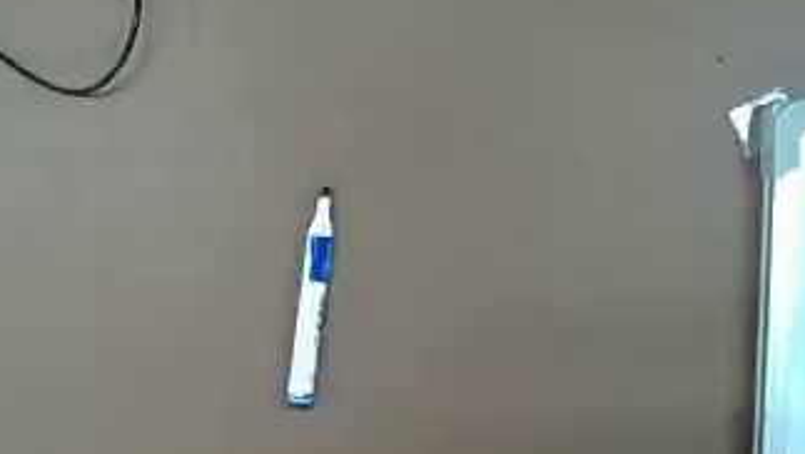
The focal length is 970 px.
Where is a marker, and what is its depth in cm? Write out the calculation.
Pixel: (310, 300)
Endpoints: (299, 408), (327, 188)
Apparent size = √((327 - 299)² + (408 - 188)²) = 222 px
Real size ≈ 13.6 cm
Depth = focal length × real size / apparent size = 970 × 13.6 / 222 = 59.4 cm
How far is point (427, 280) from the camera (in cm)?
60.0
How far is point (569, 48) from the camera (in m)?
0.59
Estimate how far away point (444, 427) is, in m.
0.61
